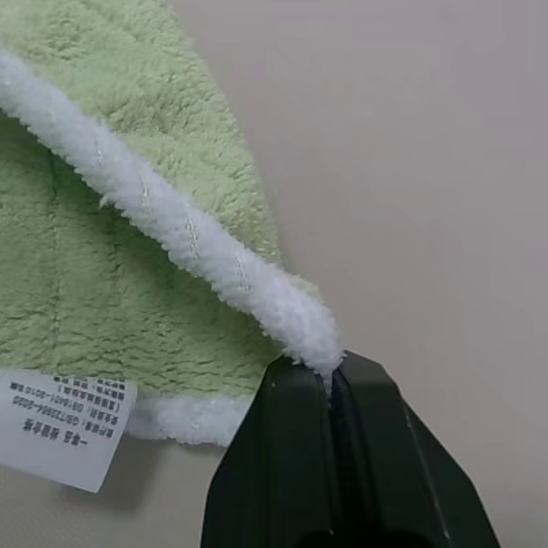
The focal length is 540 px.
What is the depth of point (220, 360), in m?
0.104
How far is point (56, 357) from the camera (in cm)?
9.9
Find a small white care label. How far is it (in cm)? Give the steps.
Pixel: (53, 427)
Edge pixels: (34, 473), (64, 377)
Span in the image = √((64 − 34)² + (473 − 377)²) = 101 px
Physical span ≈ 1.7 cm
Depth = focal length × physical span ÷ span in the image = 540 × 1.7 ÷ 101 = 9.1 cm
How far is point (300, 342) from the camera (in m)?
0.082
